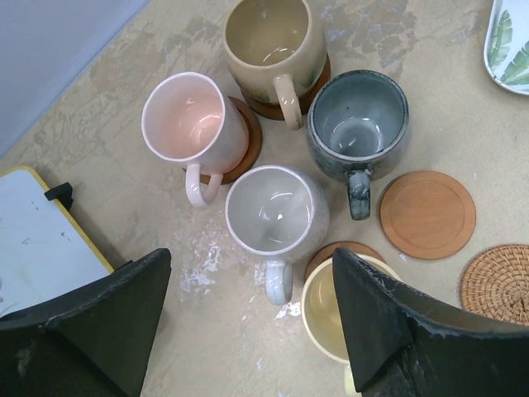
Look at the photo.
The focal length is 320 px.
### I'm about to grab the plain wooden coaster near column 427, row 213. How wide is it (inches)? Number only.
3.6

### Looking at this photo, what's the depth of the rattan coaster near column 500, row 282 (inches)? Number only.
11.7

### Give the 3D distance separating the rattan coaster near column 500, row 282 and the plain wooden coaster near column 427, row 213. (in inches) Number only.
3.5

### Estimate the camera's range to the plain wooden coaster near column 427, row 213. (in inches) Number only.
12.7

